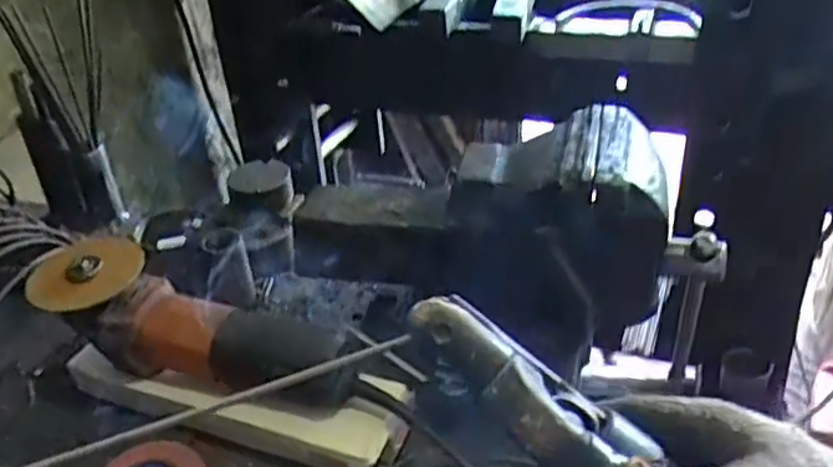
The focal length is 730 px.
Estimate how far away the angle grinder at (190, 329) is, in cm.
61.6
